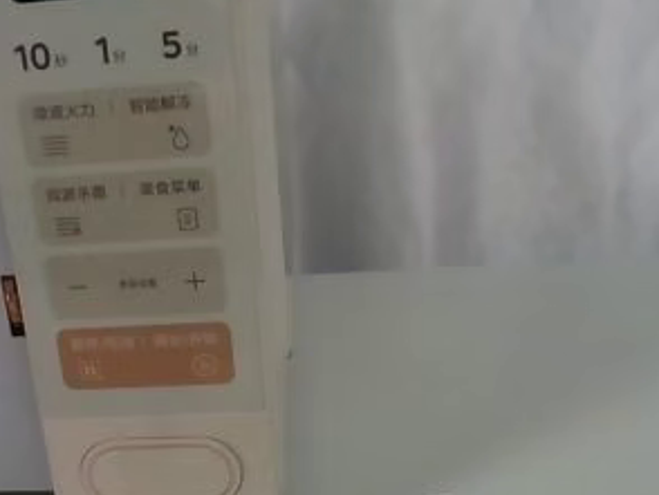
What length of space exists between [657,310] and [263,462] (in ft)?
0.96

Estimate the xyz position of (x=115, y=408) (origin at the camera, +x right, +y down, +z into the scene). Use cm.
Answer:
(-7.4, 5.6, 29.9)

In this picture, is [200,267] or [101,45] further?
[200,267]

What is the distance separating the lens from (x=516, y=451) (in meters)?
0.39

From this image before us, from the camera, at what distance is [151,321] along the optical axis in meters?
0.29

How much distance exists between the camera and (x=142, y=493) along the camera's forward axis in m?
0.31

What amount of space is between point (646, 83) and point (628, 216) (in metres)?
0.10

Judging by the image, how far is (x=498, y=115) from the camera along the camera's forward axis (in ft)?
2.10

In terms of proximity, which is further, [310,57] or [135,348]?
[310,57]

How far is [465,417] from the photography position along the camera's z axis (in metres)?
0.42

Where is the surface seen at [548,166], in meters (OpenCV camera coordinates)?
(0.153, -0.058, 0.654)

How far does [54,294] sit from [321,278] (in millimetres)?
302

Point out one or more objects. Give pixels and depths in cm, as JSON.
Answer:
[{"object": "control strip", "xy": [119, 256], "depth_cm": 27.9}]

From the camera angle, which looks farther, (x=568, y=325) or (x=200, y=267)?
(x=568, y=325)

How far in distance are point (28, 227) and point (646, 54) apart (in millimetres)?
485

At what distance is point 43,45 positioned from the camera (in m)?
0.26

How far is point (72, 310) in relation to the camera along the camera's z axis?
285mm

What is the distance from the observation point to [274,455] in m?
0.31
